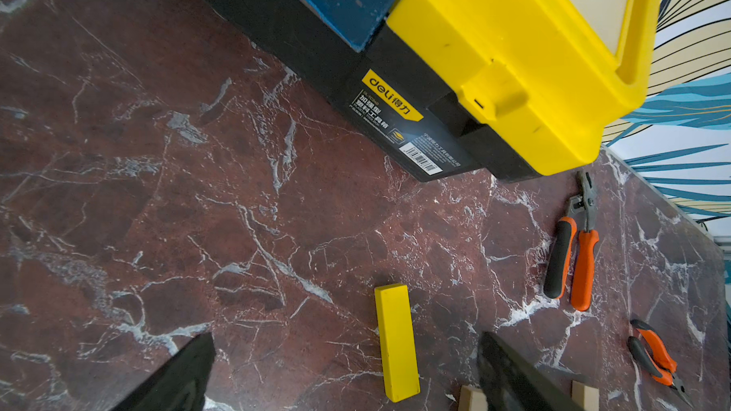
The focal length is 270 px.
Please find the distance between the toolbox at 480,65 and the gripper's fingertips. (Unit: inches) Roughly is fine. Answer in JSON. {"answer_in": 5}
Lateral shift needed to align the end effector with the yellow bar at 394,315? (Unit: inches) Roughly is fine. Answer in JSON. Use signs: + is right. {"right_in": 2}
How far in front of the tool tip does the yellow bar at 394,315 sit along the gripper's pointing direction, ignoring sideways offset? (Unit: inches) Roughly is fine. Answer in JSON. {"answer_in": 4}
